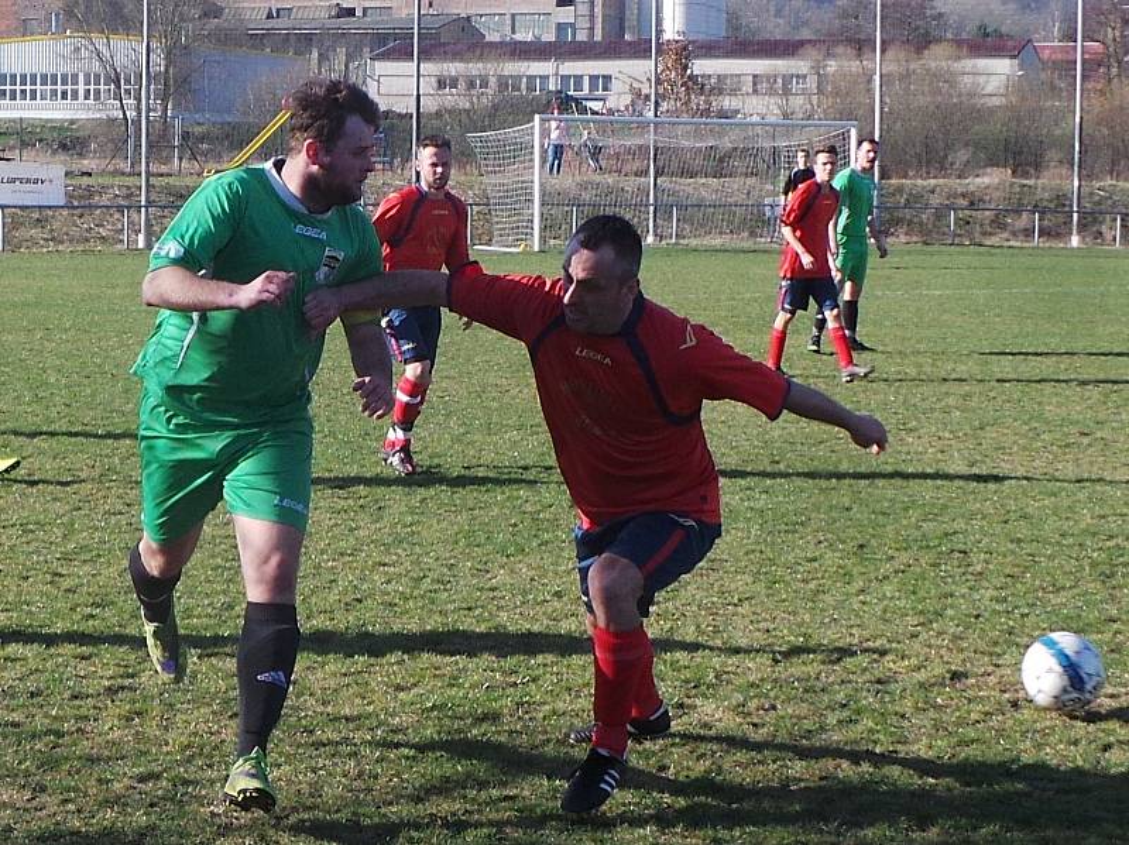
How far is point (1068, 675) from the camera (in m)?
5.051
